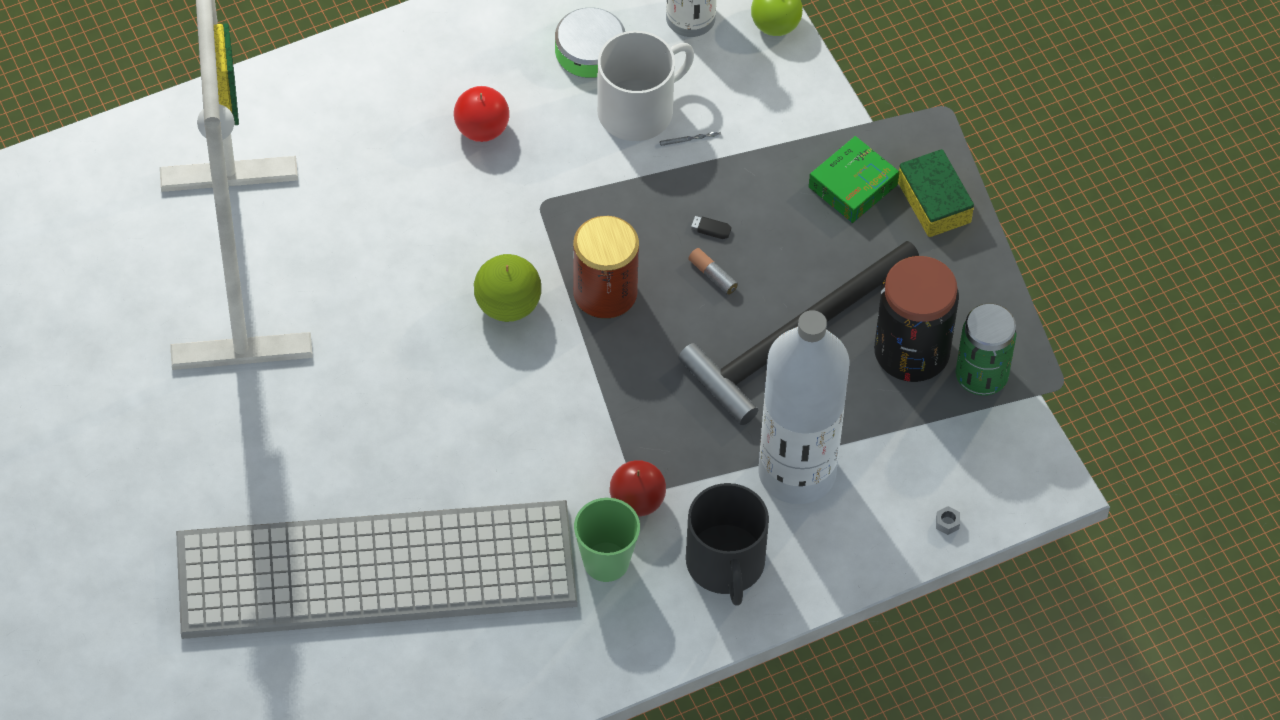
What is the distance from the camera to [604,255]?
4.473 meters

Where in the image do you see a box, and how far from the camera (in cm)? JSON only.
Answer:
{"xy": [853, 179], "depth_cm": 463.1}

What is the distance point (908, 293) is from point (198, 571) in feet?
2.768

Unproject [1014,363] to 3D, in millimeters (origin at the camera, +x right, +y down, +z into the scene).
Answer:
(428, 4, 4537)

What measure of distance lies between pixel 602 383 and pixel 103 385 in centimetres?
56.6

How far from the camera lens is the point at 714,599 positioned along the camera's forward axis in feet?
14.336

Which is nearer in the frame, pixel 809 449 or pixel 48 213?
pixel 809 449

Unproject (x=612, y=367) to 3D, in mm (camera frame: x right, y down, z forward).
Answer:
(-31, 9, 4525)

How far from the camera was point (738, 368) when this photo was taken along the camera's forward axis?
449.8cm

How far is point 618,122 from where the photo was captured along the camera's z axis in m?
4.666

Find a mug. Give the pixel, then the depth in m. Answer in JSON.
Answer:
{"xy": [638, 84], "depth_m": 4.730}

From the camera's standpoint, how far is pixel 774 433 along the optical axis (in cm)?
433.1

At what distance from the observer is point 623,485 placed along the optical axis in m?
4.382

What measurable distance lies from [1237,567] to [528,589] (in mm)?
1396

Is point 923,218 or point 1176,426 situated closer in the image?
point 923,218

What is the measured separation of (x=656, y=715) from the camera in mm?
5256

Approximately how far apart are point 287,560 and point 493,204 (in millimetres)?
531

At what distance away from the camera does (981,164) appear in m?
5.732

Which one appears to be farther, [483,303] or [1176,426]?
[1176,426]
